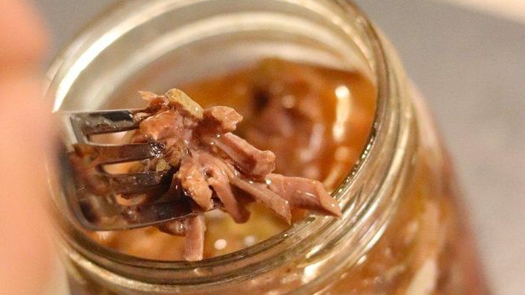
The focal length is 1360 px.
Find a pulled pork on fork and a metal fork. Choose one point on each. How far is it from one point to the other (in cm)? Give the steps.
Pulled pork on fork: pixel (216, 168), depth ≈ 27.4 cm
Metal fork: pixel (115, 185), depth ≈ 28.3 cm
Difference in the image plane ≈ 2.1 cm
Depth difference = 28.3 − 27.4 = 0.9 cm
Straight-line distance = √(difference in the image plane² + depth difference²) = √(2.1² + 0.9²) = 2.3 cm
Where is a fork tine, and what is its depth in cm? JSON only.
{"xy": [124, 152], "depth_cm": 28.2}
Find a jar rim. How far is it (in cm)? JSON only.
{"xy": [303, 225], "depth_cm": 27.4}
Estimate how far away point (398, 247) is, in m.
0.30
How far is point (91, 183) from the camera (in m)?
0.29
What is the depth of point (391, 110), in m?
0.29
